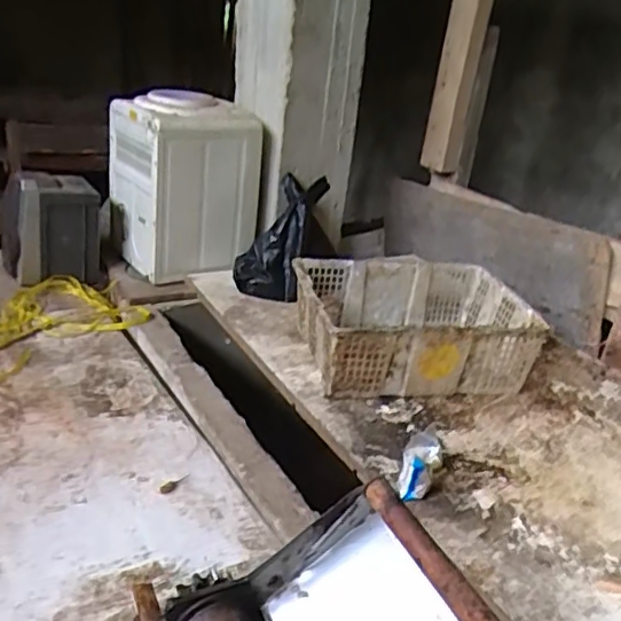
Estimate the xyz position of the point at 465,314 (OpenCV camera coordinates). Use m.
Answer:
(0.378, 0.010, 1.600)

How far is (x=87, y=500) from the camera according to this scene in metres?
1.00

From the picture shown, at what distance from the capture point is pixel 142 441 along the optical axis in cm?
114.2

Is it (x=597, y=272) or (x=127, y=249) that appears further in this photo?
(x=127, y=249)

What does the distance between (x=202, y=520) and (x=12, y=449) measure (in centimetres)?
35.5

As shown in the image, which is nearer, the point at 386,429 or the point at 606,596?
the point at 606,596

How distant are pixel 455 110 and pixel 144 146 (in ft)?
3.01

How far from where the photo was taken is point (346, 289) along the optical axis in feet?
4.98

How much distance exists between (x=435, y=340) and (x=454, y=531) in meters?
0.39

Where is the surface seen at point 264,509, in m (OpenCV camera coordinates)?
(-0.071, 0.302, 1.001)

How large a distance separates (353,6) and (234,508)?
1.34 meters

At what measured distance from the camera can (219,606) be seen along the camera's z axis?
53.7 cm

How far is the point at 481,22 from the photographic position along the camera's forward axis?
6.031ft

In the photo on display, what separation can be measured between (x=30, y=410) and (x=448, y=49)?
1.50 meters

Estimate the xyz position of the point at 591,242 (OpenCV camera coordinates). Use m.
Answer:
(0.664, -0.161, 1.553)

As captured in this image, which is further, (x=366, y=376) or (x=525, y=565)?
(x=366, y=376)

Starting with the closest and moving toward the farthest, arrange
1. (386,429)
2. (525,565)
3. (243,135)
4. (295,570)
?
(295,570)
(525,565)
(386,429)
(243,135)

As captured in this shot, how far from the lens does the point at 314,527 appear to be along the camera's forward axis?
56.7 centimetres

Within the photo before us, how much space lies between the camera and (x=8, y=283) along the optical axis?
1.68 meters

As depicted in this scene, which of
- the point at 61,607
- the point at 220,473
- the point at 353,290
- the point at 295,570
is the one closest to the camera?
the point at 295,570

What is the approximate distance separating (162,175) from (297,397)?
0.68 meters

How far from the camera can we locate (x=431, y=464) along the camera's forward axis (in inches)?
41.94

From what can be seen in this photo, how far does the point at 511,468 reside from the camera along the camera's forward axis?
1.15m
